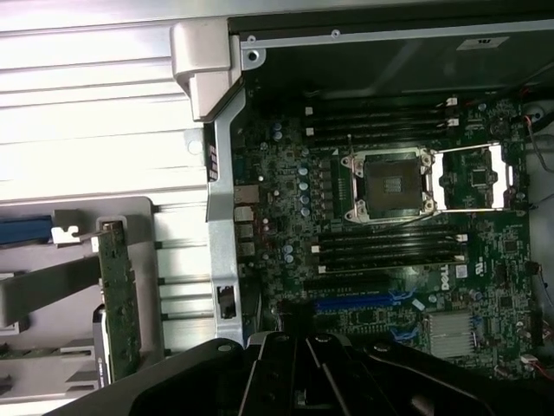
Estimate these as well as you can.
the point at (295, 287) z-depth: 35.4 centimeters
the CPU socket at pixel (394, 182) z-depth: 34.9 centimeters
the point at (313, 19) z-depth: 19.8 centimeters
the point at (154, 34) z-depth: 36.4 centimeters
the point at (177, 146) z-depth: 36.8 centimeters
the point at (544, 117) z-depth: 36.5 centimeters
